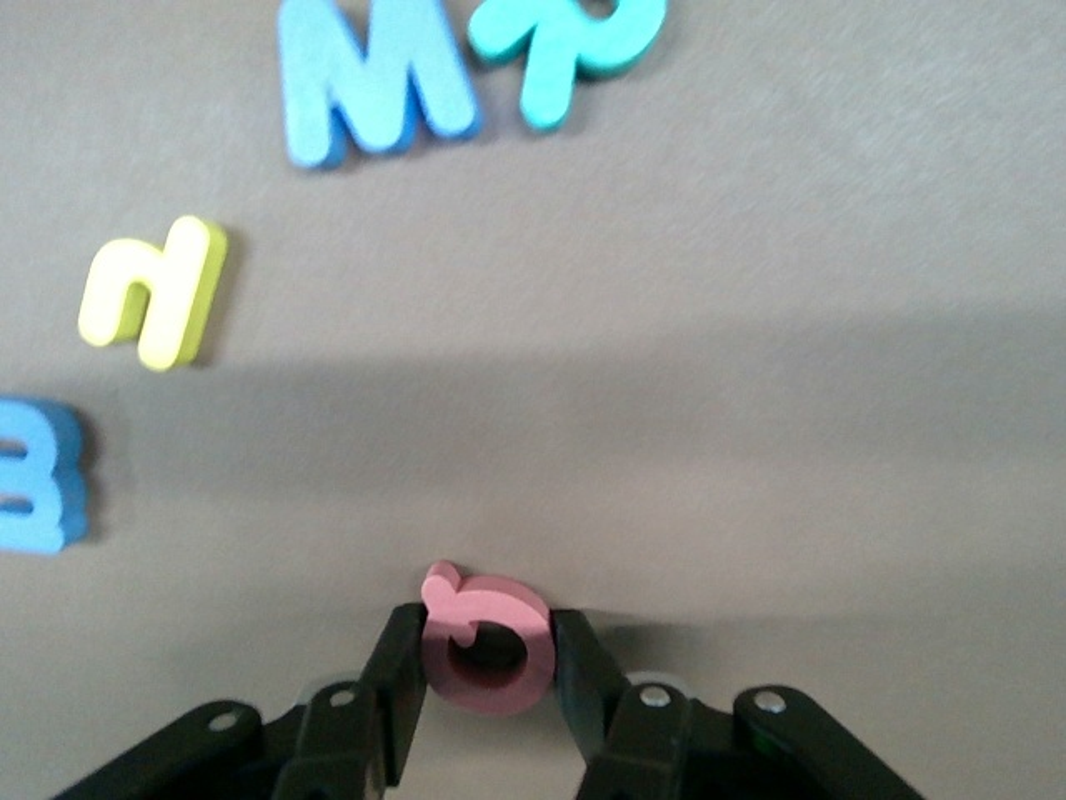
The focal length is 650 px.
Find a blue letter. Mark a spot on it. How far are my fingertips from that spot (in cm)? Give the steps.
Where the fingertips would meet: at (494, 637), depth: about 16.4 cm
Blue letter: at (335, 90), depth: about 12.4 cm
Forward = object depth - fingertip depth = 12.4 - 16.4 = -4.0 cm
Right of the fingertips: about -2.8 cm
Down from the fingertips: about -12.0 cm
Total distance = sqrt(forward^2 + right^2 + down^2) = sqrt((-4.0)^2 + (-2.8)^2 + (-12.0)^2) = 13.0 cm
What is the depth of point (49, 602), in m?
0.164
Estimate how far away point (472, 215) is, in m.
0.135
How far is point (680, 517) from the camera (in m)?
0.143
